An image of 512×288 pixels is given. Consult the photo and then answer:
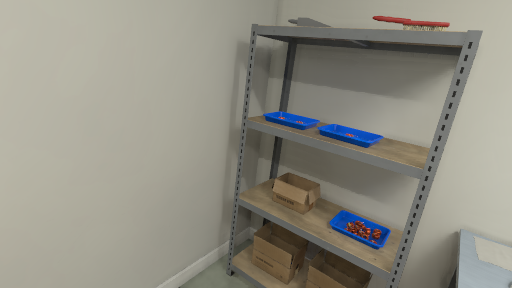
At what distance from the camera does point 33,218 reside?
0.931 meters

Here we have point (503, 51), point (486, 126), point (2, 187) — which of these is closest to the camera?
point (2, 187)

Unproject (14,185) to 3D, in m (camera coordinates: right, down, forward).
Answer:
(-0.765, 0.131, 0.864)

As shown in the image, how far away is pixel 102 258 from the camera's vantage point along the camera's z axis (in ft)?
3.876

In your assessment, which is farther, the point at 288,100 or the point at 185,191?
the point at 288,100

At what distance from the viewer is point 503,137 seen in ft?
3.754

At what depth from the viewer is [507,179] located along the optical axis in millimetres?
1159

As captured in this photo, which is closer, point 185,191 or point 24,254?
point 24,254

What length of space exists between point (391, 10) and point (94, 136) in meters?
1.428

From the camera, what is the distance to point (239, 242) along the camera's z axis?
2.044 m

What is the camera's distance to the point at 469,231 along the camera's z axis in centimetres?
127.1

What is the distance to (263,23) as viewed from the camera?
161.0cm

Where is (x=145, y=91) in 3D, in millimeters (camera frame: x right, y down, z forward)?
(-459, -218, 1132)

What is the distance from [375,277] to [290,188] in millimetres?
739

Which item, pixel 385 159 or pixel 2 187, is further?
pixel 385 159

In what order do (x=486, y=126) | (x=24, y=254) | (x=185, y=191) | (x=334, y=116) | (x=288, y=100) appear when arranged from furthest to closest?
(x=288, y=100) → (x=334, y=116) → (x=185, y=191) → (x=486, y=126) → (x=24, y=254)

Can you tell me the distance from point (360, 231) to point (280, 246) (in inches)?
25.67

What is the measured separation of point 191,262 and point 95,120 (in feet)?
3.522

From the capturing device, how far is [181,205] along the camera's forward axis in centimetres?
147.6

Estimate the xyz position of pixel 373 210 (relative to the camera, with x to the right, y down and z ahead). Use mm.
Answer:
(657, 372, 1525)

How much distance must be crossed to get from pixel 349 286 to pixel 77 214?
56.85 inches

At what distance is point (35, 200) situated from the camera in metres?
0.921

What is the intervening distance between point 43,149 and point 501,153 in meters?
1.761
